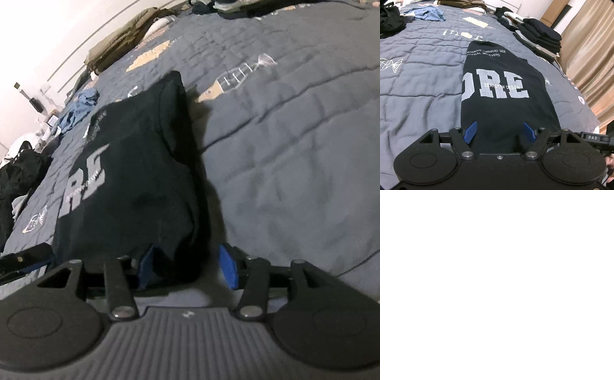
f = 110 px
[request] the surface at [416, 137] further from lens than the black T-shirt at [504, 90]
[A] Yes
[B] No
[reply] [B]
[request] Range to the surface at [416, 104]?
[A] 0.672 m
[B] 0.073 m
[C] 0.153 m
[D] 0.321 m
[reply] [C]
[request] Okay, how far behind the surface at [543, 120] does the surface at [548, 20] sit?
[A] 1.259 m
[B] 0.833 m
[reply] [A]
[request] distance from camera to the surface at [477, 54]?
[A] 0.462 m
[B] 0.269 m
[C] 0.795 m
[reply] [B]
